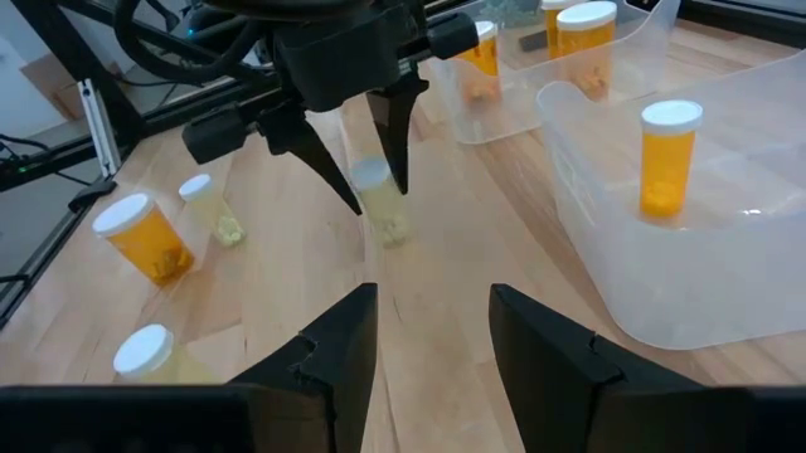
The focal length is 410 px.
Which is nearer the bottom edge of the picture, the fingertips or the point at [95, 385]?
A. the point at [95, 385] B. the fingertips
A.
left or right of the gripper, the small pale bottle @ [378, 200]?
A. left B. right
A.
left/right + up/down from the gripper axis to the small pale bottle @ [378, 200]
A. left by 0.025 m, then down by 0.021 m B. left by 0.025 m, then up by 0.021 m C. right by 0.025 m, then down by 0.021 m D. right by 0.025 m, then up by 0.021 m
A.
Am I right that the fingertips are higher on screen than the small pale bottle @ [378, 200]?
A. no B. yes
A.
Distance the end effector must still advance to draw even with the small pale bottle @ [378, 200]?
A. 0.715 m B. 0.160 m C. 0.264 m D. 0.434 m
B.
